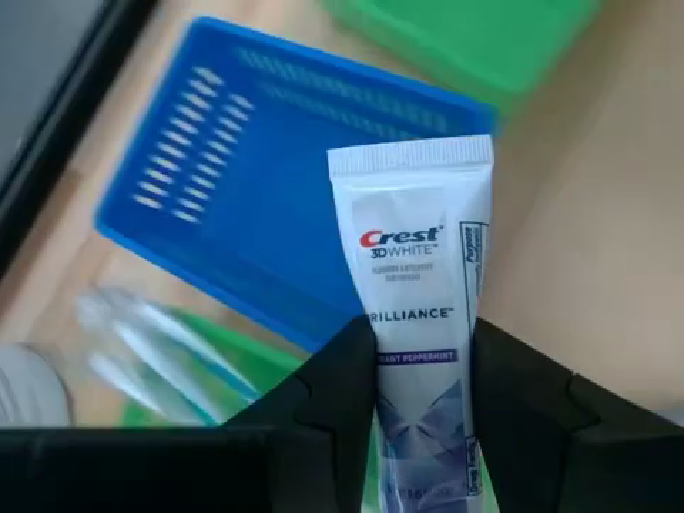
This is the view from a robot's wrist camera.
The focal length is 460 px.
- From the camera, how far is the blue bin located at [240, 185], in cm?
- 26.0 cm
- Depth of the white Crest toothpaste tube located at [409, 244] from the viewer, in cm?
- 9.3 cm
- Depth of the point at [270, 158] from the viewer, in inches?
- 10.1 in
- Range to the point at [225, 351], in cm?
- 18.6 cm
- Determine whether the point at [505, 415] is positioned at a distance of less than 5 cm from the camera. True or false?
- False
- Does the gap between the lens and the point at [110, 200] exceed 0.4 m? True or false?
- False
